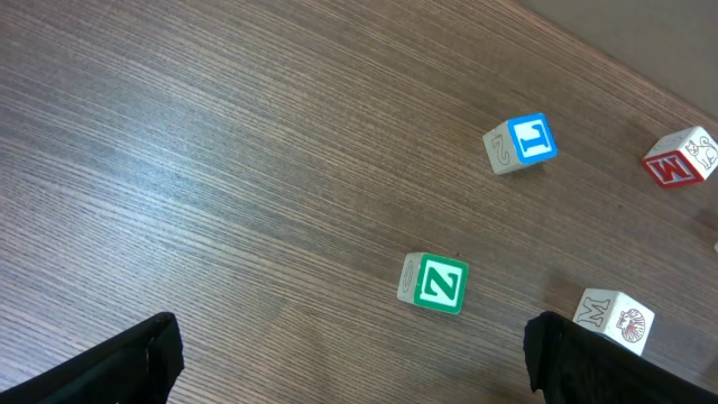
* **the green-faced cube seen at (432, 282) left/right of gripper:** right
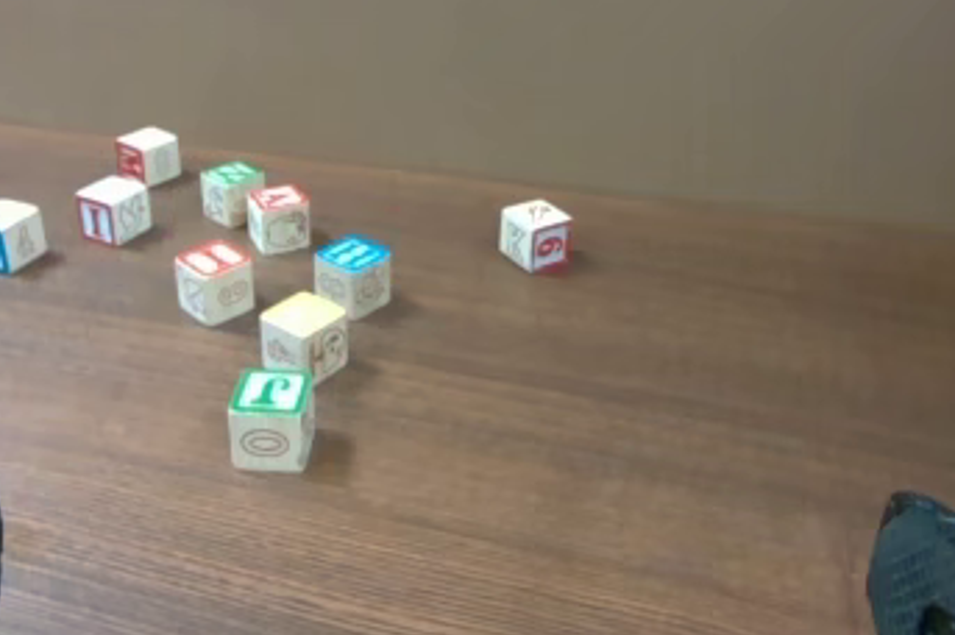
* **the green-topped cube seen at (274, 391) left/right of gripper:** left
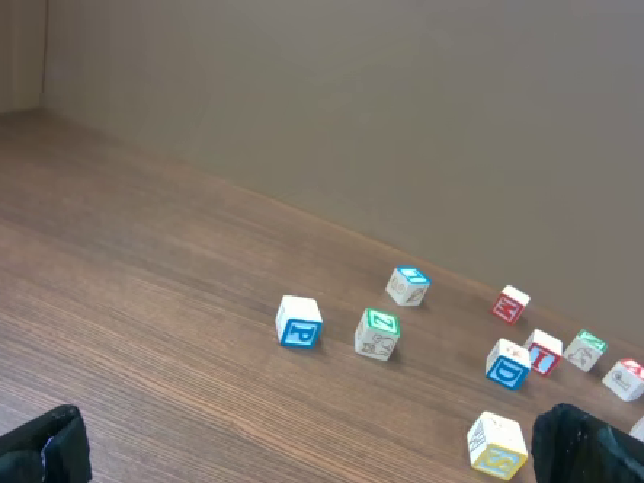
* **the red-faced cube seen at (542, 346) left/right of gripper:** right
